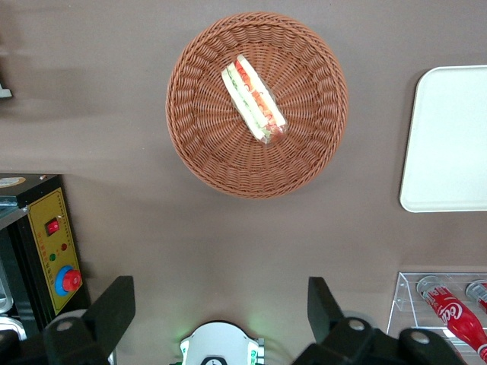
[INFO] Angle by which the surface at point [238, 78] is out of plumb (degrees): 43
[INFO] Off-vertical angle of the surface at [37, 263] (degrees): 21
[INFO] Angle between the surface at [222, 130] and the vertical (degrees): 86
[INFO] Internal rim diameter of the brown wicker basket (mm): 273
